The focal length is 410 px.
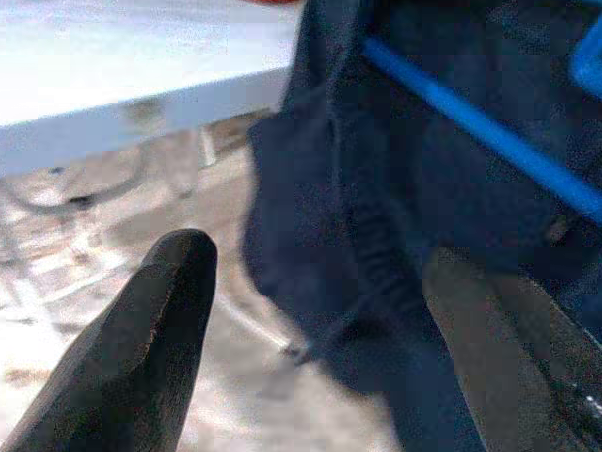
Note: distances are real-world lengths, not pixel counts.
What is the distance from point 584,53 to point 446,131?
0.232 ft

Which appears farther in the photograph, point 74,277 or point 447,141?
point 74,277

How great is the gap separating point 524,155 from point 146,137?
297mm

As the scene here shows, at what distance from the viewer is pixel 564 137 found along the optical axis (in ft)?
0.582

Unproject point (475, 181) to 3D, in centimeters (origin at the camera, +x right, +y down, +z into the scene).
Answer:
(8.8, -2.3, 20.6)

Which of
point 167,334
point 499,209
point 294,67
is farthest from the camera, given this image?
point 294,67

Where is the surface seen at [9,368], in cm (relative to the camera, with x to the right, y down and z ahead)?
(-65.0, 31.8, 89.2)

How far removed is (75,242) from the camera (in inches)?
46.36

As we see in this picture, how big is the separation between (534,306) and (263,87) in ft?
1.261

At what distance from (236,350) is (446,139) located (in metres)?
0.847

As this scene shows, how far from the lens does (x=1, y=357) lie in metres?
0.908

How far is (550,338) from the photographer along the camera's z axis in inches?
2.46

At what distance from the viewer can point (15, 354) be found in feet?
3.006

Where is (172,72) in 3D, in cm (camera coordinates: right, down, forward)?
(-12.1, -14.4, 38.1)

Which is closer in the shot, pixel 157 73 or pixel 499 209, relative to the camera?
pixel 499 209

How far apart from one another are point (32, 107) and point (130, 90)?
0.239 feet

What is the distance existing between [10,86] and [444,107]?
1.126 feet

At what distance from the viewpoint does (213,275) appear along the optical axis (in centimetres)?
9.6

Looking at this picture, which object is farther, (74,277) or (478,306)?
(74,277)

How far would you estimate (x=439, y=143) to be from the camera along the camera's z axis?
217mm

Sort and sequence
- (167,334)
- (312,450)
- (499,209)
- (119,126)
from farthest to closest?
(312,450), (119,126), (499,209), (167,334)

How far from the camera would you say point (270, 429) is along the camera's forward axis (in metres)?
0.833

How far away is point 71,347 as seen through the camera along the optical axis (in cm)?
6.2
